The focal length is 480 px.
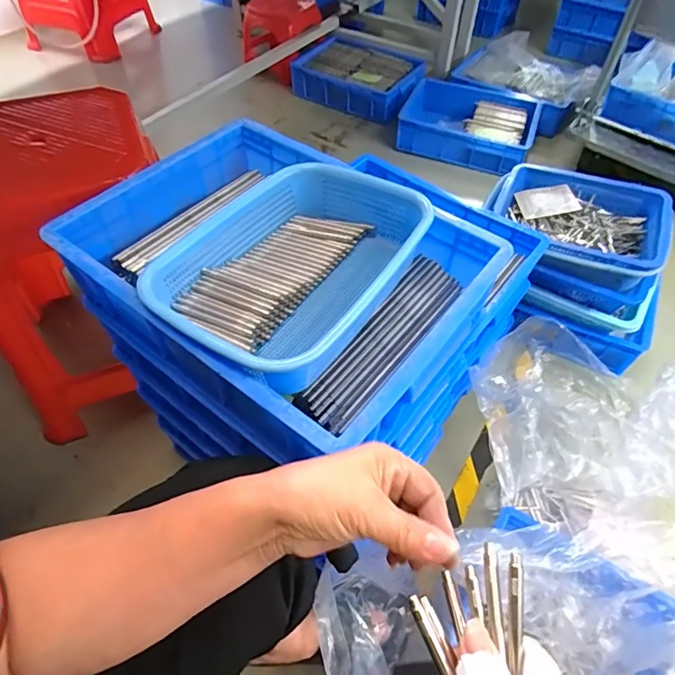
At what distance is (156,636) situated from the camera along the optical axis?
0.312m

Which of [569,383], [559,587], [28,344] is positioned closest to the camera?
[559,587]

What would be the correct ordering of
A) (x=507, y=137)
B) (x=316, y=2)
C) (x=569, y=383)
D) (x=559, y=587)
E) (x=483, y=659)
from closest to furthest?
(x=483, y=659) < (x=559, y=587) < (x=569, y=383) < (x=507, y=137) < (x=316, y=2)

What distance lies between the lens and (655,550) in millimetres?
517

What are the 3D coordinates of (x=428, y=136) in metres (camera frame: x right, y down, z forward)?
(0.284, -0.624, 1.476)

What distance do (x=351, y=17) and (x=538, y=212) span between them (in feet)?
5.054

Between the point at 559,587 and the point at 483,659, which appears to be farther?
the point at 559,587

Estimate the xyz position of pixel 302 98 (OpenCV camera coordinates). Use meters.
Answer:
(-0.135, -0.923, 1.833)

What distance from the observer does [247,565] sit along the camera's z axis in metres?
0.309

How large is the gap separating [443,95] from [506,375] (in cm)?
117.3

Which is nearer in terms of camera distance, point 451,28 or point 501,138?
point 501,138

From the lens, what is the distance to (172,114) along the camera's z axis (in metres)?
1.370

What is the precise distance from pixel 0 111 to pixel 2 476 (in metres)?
0.624

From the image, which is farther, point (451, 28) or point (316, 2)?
point (316, 2)

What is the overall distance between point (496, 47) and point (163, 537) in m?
2.024

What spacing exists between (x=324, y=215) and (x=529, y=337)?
2.016 ft

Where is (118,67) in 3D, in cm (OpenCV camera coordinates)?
(-89.8, -110.8, 195.1)

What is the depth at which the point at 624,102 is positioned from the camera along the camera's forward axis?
1.314 metres

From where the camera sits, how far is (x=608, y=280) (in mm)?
882

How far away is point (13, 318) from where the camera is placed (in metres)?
0.746

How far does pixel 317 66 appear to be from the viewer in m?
1.793

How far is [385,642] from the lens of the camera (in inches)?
26.39

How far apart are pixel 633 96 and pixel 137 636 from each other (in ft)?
5.285
